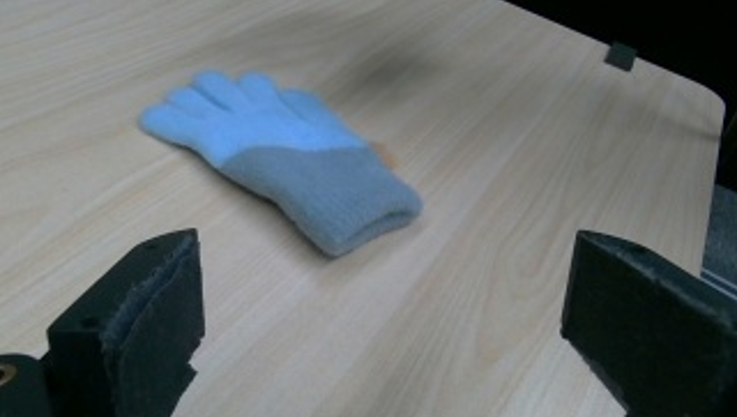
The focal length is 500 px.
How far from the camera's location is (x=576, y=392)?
0.178 metres

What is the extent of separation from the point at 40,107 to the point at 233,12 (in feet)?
0.496

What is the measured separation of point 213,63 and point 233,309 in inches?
6.64

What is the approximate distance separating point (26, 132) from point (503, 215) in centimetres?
22.0

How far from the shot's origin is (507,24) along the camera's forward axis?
421 mm

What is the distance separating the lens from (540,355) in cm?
18.6

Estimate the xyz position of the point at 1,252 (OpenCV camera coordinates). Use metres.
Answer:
(-0.129, 0.015, 0.166)

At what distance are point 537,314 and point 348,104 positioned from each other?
15.1cm

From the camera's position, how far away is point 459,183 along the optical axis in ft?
0.826

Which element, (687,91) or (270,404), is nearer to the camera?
(270,404)

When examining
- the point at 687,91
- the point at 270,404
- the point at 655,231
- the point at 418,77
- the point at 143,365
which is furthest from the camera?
the point at 687,91

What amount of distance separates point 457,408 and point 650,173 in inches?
8.21

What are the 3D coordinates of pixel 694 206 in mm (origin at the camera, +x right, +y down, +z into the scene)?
(178, -1, 283)

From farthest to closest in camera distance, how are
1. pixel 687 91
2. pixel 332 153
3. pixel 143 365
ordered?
pixel 687 91, pixel 332 153, pixel 143 365

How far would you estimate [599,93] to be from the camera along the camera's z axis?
364mm

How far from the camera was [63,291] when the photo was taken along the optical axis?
161 millimetres

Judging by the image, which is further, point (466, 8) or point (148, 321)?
point (466, 8)

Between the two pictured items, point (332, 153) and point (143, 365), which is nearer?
point (143, 365)

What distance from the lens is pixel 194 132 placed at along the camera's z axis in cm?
22.2

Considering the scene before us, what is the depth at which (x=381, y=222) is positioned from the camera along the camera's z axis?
8.14 inches

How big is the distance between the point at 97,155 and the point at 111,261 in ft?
0.200

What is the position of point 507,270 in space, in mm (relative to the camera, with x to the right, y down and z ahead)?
(59, 27, 215)

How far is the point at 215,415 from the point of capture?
0.144 meters
